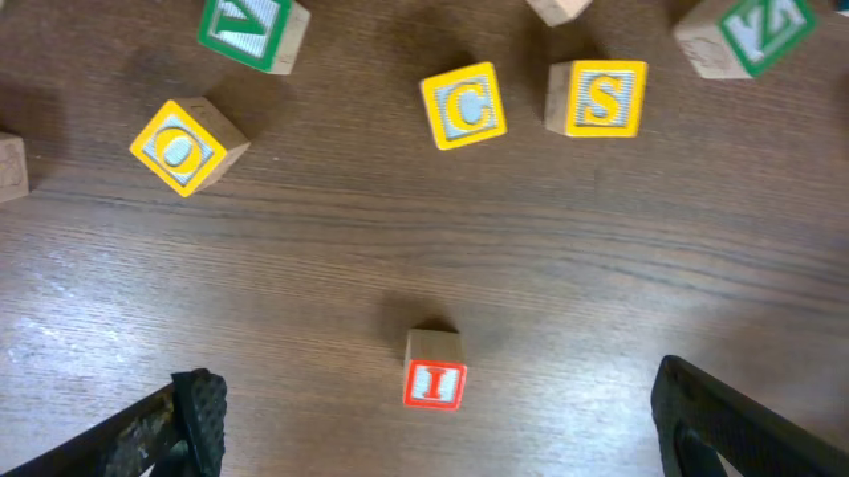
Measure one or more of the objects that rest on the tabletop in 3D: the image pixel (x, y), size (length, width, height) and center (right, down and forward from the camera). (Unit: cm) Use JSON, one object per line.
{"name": "wooden block", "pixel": [189, 143], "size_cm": [3.4, 3.4, 3.3], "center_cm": [-10.2, -4.3, 19.7]}
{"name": "wooden block", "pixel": [585, 98], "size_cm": [3.5, 3.1, 3.2], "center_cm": [7.5, -6.4, 19.7]}
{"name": "wooden block", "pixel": [435, 370], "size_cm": [3.3, 3.1, 3.3], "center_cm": [0.5, 7.0, 23.9]}

